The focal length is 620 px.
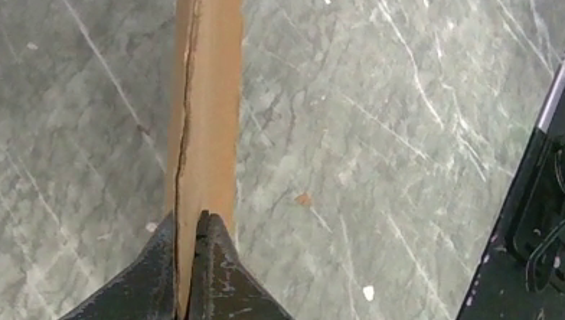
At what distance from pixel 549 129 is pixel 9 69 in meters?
0.44

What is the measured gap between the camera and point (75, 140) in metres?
0.36

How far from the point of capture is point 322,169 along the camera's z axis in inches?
17.38

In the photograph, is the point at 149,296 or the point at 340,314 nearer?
the point at 149,296

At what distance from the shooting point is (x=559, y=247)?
0.51 meters

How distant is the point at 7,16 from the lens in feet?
1.18

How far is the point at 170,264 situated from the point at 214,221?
1.15 inches

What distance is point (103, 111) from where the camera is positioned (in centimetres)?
37.5

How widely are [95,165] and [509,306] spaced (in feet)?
1.08

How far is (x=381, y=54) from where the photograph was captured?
492 mm

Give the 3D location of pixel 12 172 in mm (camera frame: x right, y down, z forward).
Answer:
(-154, 7, 342)

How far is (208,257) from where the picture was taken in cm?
11.0

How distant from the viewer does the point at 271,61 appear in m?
0.44

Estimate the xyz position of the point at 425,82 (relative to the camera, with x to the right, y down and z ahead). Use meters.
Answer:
(0.112, -0.061, 0.506)

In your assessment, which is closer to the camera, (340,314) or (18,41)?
(18,41)

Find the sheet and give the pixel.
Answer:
(205,90)

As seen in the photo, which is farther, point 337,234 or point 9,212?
point 337,234

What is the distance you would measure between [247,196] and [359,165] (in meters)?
0.09
